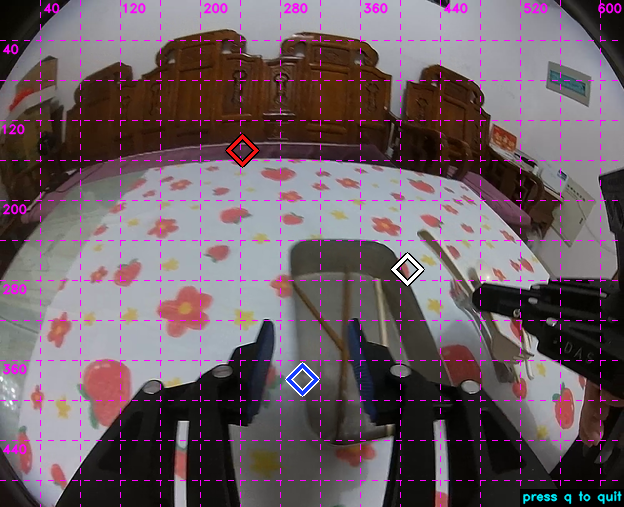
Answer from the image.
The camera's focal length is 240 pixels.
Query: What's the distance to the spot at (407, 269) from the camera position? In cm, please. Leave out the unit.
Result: 33.3
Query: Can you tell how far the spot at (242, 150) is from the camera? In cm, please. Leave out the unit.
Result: 99.7
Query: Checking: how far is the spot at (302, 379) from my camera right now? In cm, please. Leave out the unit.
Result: 20.1
